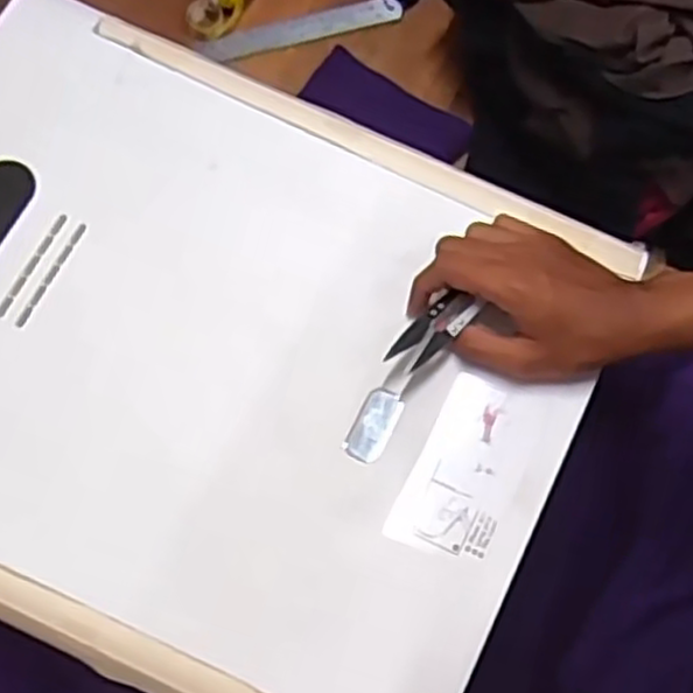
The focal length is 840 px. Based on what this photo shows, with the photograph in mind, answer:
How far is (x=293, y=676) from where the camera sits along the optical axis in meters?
0.500

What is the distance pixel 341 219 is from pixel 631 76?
0.831 ft

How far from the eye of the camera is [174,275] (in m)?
0.598

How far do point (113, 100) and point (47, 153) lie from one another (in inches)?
2.35

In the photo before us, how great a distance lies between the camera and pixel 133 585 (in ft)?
1.697

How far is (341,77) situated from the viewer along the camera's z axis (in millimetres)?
824

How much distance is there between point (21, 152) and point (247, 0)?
1.124 feet

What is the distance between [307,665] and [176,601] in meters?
0.088

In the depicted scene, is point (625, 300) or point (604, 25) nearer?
point (625, 300)

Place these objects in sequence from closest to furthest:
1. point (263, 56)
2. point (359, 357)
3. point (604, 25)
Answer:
point (359, 357) < point (604, 25) < point (263, 56)

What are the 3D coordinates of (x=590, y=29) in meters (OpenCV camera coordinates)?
(0.187, -0.240, 0.646)

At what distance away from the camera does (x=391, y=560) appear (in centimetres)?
51.9

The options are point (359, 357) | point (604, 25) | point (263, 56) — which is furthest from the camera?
point (263, 56)

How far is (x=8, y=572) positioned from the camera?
525 mm

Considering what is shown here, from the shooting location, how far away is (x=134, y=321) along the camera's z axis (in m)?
0.584

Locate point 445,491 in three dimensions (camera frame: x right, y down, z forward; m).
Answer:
(0.063, 0.093, 0.529)

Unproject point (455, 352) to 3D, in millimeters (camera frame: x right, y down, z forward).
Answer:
(72, 5, 549)

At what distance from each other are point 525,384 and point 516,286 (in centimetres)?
7.0

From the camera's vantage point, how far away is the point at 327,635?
50.9 centimetres

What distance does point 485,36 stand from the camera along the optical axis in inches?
29.16

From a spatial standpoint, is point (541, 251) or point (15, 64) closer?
point (541, 251)

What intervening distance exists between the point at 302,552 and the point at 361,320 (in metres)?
0.160
